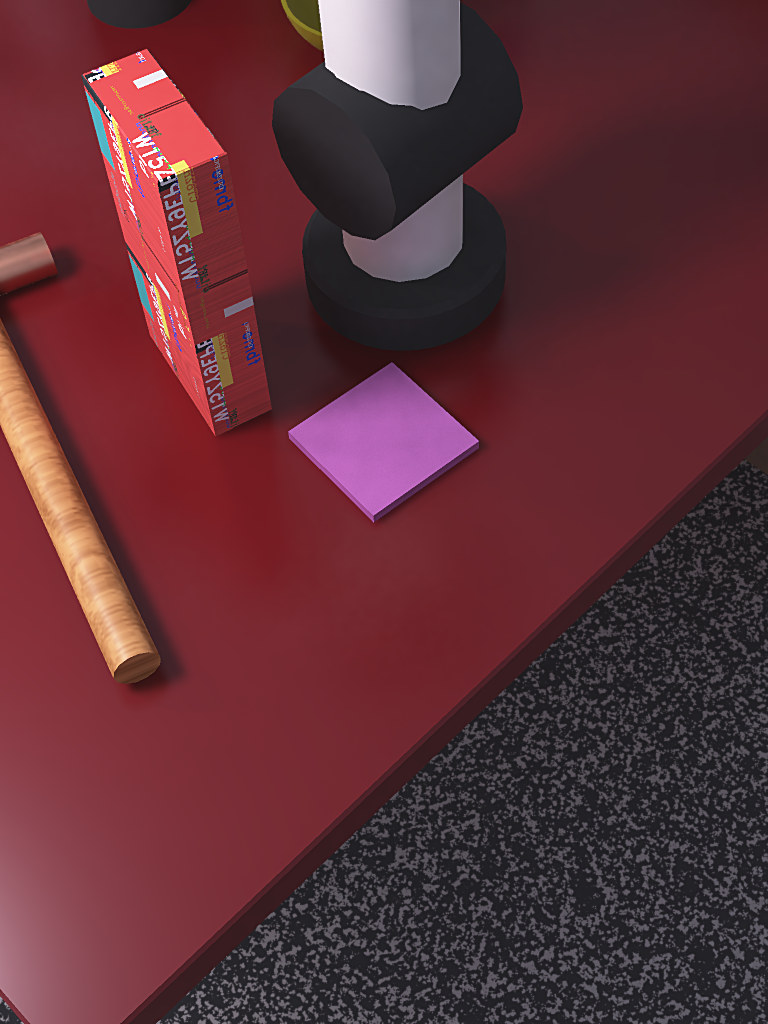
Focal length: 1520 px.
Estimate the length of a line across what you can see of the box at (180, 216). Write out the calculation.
Real size ≈ 21.0 cm
Edges: (137, 53), (236, 426)
Apparent size = √((236 − 137)² + (426 − 53)²) = 386 px
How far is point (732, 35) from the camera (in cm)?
101.8
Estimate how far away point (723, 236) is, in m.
0.916
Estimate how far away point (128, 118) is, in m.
0.715
